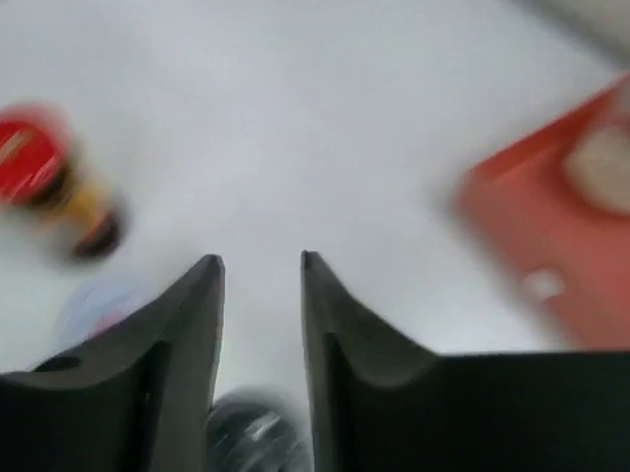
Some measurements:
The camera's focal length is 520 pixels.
gripper tip distance to the red-capped jar at pixel (x=16, y=159)	231 millimeters
fingertip-to-red tray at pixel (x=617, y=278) lateral offset	Right 265 millimeters
fingertip plane to the red tray	123 millimeters
